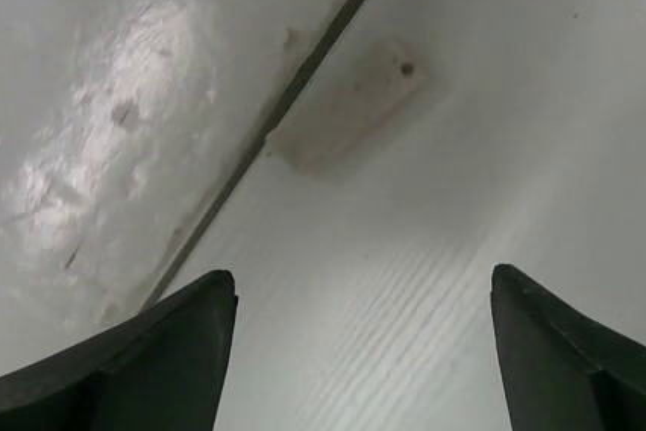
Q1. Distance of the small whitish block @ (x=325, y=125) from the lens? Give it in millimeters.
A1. 207 mm

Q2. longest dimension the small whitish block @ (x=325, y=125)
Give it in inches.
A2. 2.2 in

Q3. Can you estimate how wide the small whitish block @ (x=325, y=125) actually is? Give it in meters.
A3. 0.020 m

